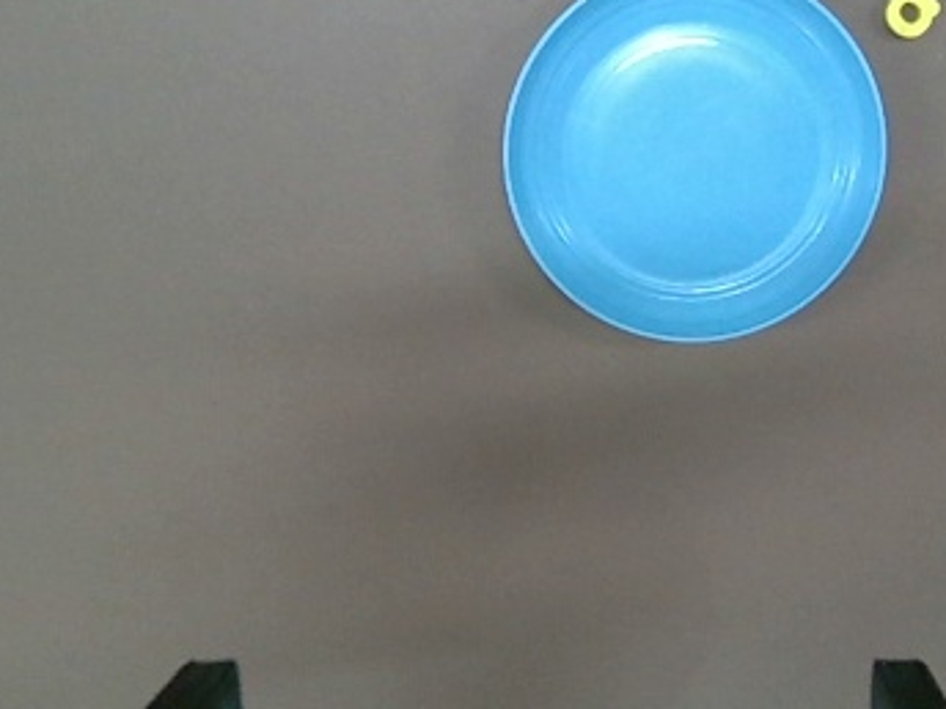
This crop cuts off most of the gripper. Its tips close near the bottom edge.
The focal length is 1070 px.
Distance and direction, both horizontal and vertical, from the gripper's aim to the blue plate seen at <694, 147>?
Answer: right 0.045 m; up 0.098 m
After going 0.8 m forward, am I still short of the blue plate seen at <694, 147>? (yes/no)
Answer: no
